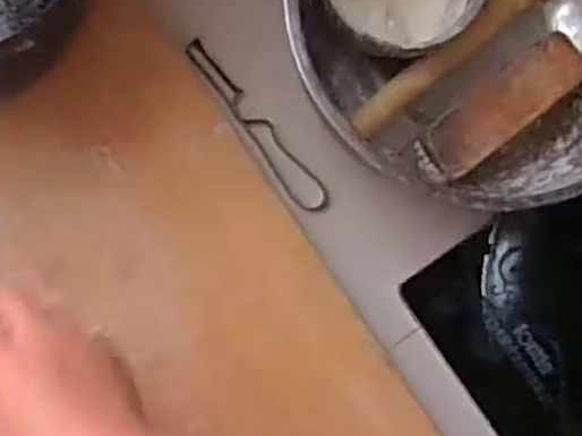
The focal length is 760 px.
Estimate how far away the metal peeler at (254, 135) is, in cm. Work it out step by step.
Edge pixels: (185, 49), (324, 212)
Real size ≈ 16.3 cm
Size in the image = sqrt((324 - 185)^2 + (212 - 49)^2) = 214 px
Distance = focal length * real size / size in the image = 760 * 16.3 / 214 = 57.9 cm
